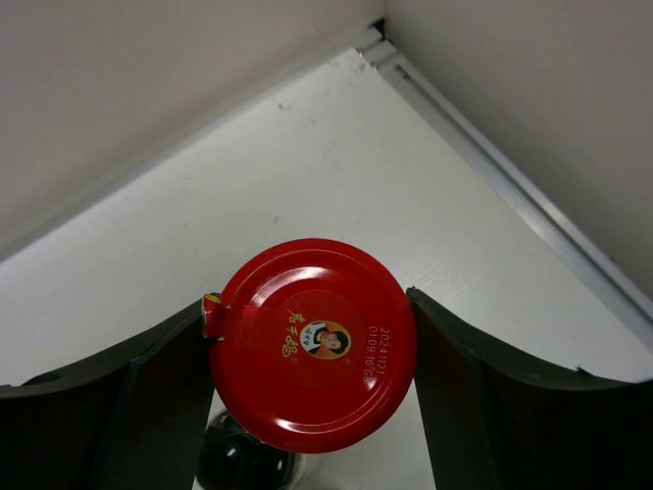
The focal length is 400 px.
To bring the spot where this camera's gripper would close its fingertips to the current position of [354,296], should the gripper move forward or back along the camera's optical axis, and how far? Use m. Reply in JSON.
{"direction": "back", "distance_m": 0.033}

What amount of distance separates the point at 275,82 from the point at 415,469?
465 millimetres

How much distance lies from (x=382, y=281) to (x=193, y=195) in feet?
1.16

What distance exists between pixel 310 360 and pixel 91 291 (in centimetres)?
37.3

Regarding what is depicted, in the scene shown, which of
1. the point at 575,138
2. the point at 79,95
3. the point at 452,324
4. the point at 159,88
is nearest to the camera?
the point at 452,324

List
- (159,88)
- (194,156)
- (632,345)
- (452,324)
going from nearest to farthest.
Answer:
(452,324), (632,345), (159,88), (194,156)

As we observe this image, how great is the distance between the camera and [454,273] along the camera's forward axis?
35.9 centimetres

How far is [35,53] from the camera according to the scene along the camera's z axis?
32.0cm

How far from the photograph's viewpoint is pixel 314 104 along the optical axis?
0.45 metres

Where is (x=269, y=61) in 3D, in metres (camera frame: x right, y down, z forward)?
(-0.067, -0.213, 0.456)

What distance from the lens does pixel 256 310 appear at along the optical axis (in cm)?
11.7

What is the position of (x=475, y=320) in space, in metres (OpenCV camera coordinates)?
(0.126, 0.061, 0.342)

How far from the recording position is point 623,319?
0.33m

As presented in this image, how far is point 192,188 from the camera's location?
1.407 feet

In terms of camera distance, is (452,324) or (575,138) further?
(575,138)

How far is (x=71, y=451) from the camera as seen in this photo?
4.8 cm

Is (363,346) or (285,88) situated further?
(285,88)

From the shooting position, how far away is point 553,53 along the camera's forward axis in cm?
31.2

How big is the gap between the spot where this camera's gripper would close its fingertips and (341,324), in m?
0.04

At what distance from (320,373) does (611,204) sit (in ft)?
1.15

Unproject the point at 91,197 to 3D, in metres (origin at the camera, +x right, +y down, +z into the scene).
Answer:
(-0.265, -0.057, 0.446)

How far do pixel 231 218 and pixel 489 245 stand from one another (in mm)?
251

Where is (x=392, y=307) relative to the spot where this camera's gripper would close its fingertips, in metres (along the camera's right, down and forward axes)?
(0.023, -0.002, -0.034)

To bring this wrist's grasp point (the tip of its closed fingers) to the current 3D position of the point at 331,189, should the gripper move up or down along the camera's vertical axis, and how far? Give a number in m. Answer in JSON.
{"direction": "up", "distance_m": 0.079}

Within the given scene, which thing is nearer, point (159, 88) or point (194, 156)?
point (159, 88)

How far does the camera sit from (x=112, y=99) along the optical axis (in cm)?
38.8

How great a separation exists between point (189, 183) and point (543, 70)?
1.158 feet
